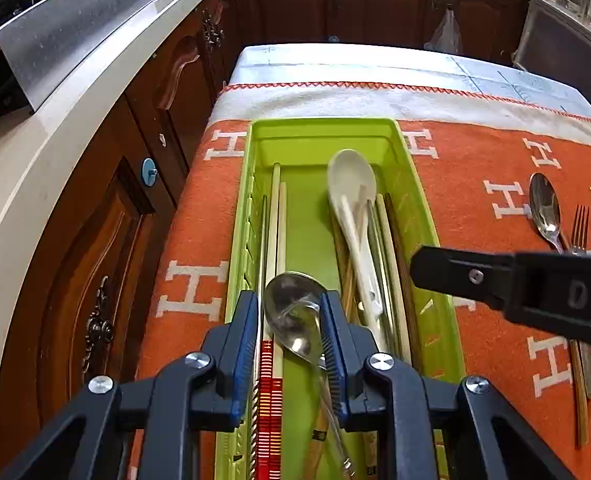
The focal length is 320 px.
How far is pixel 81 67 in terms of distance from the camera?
0.235 metres

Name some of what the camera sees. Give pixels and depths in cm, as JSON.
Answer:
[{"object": "chopsticks", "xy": [266, 414], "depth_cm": 15.9}, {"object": "green tray", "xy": [415, 181], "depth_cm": 19.8}]

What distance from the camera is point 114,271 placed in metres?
0.301

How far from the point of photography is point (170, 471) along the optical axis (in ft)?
0.148

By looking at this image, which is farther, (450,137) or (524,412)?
(450,137)

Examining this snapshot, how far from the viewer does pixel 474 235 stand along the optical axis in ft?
0.746

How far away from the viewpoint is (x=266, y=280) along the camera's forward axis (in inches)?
8.08

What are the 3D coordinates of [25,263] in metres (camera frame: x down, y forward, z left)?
(0.018, 0.149, 0.172)

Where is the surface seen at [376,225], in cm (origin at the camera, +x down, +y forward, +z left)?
(-1.0, 22.8, -5.9)

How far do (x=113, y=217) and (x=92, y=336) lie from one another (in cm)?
13.1

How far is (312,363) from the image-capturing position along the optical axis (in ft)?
0.576

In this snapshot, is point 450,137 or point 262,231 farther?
point 450,137

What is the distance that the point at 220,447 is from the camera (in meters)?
0.116

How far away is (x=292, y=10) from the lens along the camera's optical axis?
0.868 meters

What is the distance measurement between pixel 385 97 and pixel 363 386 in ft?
1.104

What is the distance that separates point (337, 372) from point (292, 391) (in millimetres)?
105

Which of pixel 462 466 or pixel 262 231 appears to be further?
pixel 262 231

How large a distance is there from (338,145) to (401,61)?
260 mm
